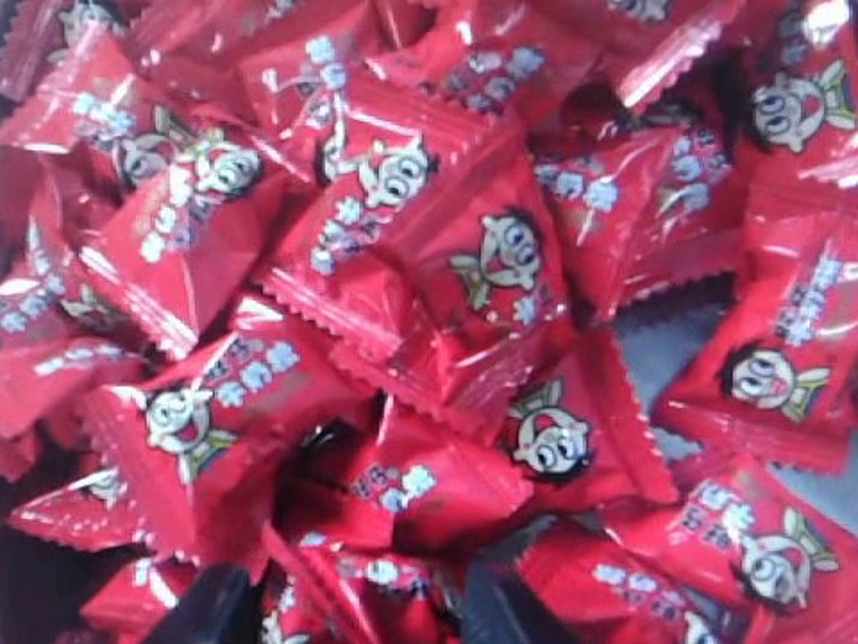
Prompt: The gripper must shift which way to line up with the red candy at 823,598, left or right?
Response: right

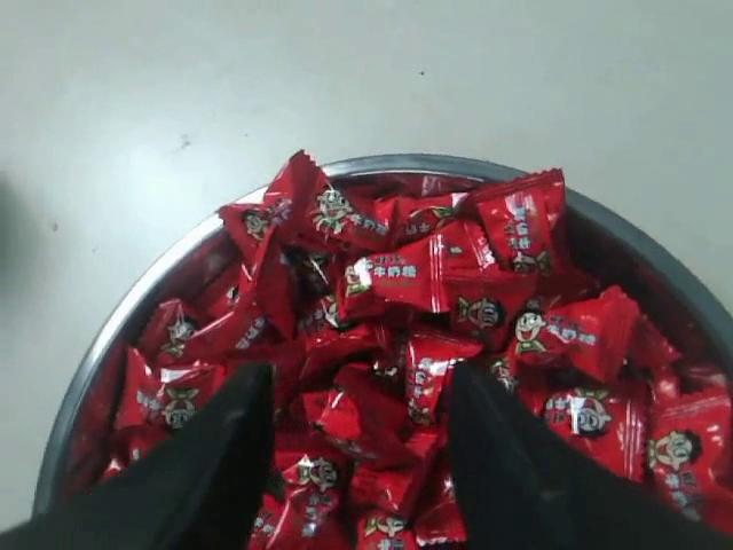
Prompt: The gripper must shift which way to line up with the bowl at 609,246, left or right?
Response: right

